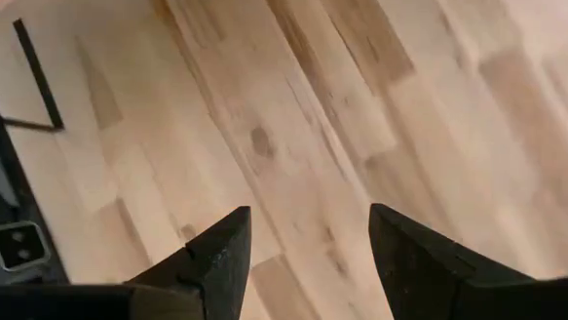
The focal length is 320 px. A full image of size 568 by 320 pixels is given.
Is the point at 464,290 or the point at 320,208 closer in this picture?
the point at 464,290

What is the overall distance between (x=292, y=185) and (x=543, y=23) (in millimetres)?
250

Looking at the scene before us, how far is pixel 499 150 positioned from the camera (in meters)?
0.267

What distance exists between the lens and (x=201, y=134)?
1.015 feet

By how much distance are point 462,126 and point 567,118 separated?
8.1cm

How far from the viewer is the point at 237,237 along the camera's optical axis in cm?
8.0

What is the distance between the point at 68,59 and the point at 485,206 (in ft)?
1.422

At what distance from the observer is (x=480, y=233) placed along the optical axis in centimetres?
26.7

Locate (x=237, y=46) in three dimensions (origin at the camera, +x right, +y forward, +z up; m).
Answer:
(-0.045, 0.306, 0.109)

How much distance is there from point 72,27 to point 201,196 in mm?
231

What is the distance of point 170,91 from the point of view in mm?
316

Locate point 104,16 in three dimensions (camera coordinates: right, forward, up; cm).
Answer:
(-18.8, 32.9, 15.1)

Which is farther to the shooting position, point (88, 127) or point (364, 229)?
point (88, 127)

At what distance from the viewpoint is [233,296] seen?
0.079 metres

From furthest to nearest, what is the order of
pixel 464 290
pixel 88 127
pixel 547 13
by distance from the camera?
pixel 88 127 → pixel 547 13 → pixel 464 290

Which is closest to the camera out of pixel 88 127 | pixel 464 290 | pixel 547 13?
pixel 464 290

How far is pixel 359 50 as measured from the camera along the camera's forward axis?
28.8 cm

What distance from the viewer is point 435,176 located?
0.900 feet

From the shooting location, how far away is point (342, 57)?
0.951 ft

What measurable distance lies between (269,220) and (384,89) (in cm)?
15.9

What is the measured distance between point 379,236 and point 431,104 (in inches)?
8.64

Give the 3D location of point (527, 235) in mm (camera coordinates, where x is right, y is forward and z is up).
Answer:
(203, 262, -63)

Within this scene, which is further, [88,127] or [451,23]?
[88,127]
